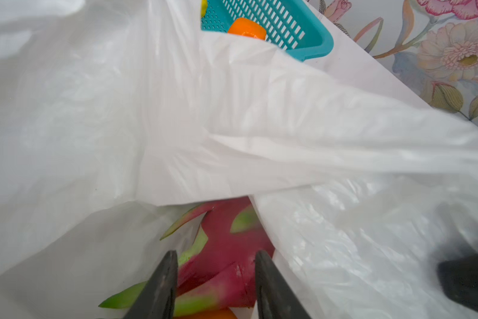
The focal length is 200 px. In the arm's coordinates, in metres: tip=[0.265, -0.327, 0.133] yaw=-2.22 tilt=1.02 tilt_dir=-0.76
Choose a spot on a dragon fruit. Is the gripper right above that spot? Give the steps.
Dragon fruit: pixel (216, 275)
Going straight down, the gripper lands at: (198, 270)
Gap right in the picture ≈ 0.012 m
Gap up in the picture ≈ -0.003 m
Picture right, in the arm's axes = (cos(yaw), sin(yaw)) = (cos(-2.22), sin(-2.22)) = (-0.605, -0.797)
Picture up, in the arm's axes = (-sin(yaw), cos(yaw)) = (0.797, -0.605)
Move = gap right × picture right + gap up × picture up = 0.012 × (-0.605, -0.797) + (-0.003) × (0.797, -0.605) = (-0.010, -0.008) m
Goal = tip + move = (0.265, -0.327) + (-0.010, -0.008) = (0.255, -0.335) m
Distance to move = √((-0.010)² + (-0.008)²) = 0.013 m
Lined up (within 0.02 m)? 0.013 < 0.02, so yes
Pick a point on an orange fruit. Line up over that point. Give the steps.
Orange fruit: pixel (246, 28)
Going straight down, the gripper lands at: (198, 270)
Gap right in the picture ≈ 0.055 m
Gap up in the picture ≈ 0.275 m
Picture right, in the arm's axes = (cos(yaw), sin(yaw)) = (cos(-2.22), sin(-2.22)) = (-0.605, -0.797)
Picture up, in the arm's axes = (-sin(yaw), cos(yaw)) = (0.797, -0.605)
Move = gap right × picture right + gap up × picture up = 0.055 × (-0.605, -0.797) + 0.275 × (0.797, -0.605) = (0.186, -0.210) m
Goal = tip + move = (0.265, -0.327) + (0.186, -0.210) = (0.451, -0.537) m
Distance to move = √(0.186² + (-0.210)²) = 0.281 m
Lined up before the move (within 0.02 m)? 0.281 ≥ 0.02, so no
